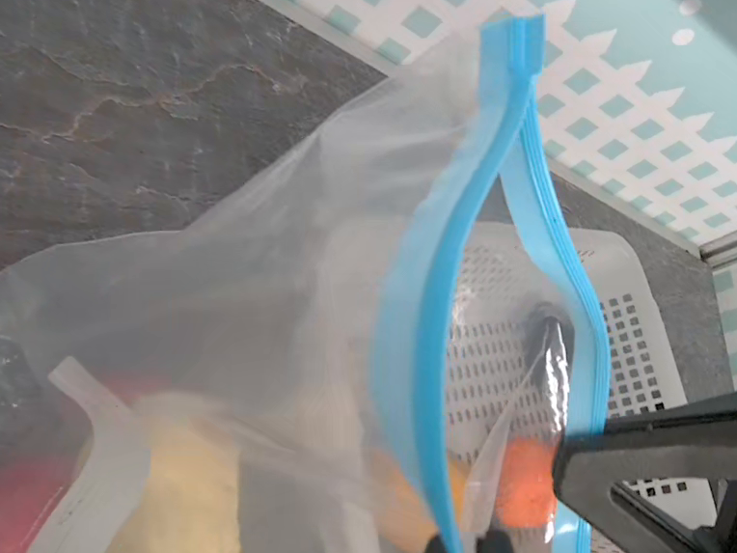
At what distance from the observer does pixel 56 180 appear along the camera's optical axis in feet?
1.373

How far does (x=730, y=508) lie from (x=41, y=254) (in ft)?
1.201

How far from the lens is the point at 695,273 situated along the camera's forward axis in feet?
2.808

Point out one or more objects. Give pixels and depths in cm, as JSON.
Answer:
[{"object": "blue zipper", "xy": [412, 346], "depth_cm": 7.8}]

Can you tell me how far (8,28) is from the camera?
0.427m

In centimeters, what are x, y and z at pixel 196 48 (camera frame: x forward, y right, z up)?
(50.0, -12.6, 16.3)

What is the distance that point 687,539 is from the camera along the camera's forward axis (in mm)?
192

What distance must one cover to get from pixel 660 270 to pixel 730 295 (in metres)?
0.191

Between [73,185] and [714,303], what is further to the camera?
[714,303]

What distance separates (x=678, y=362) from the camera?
2.503 ft

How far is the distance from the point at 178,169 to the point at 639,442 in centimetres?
36.6

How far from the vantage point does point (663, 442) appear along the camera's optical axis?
180mm

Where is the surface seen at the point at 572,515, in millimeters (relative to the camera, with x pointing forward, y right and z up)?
(197, 63, -67)

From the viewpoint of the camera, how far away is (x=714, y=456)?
173mm

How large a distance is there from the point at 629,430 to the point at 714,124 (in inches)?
24.96

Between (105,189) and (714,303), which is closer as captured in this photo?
(105,189)

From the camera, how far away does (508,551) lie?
0.293 ft
